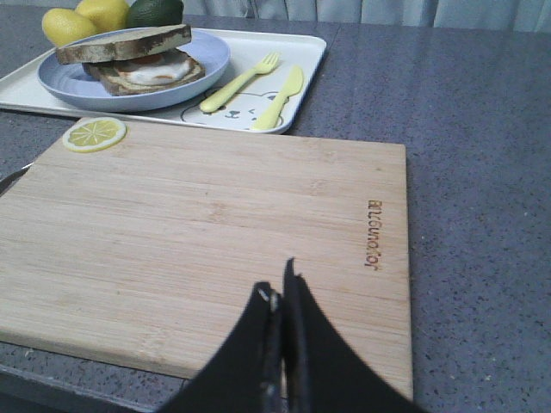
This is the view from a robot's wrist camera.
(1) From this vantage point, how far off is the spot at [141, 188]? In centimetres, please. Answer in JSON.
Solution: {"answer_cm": 35.0}
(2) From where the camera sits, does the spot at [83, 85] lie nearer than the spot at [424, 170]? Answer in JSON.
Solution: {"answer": false}
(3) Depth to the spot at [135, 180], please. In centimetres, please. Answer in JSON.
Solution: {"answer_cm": 35.8}
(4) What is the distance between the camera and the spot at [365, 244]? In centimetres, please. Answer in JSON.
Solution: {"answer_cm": 29.4}
